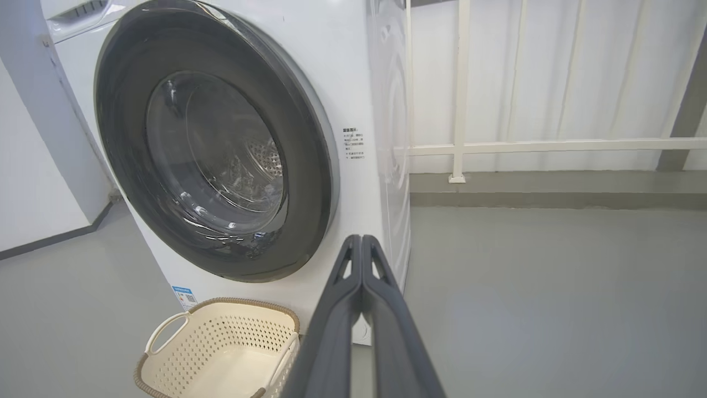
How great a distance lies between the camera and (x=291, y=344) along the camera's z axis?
0.479 m

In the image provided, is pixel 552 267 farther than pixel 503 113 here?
No

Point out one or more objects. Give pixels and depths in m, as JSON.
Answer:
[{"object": "white railing", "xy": [552, 146], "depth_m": 0.958}]

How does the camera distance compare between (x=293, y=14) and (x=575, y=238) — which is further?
(x=575, y=238)

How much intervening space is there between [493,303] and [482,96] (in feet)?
2.356

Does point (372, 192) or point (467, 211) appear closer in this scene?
point (372, 192)

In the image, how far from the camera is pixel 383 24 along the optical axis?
0.376 metres

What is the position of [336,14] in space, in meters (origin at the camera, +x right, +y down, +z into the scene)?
(-0.020, -0.214, 0.311)

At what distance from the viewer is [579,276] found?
673 millimetres

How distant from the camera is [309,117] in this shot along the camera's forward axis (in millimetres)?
336

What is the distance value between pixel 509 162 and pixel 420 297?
721 mm

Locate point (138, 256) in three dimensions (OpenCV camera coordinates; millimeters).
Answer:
(-817, 218, 1014)

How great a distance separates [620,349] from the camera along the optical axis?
48.7 centimetres

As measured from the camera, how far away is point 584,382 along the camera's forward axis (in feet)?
1.474

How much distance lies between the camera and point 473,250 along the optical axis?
83.4 cm

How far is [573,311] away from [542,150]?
0.611 m

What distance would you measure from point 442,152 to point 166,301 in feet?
3.359

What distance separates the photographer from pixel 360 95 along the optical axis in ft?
1.121
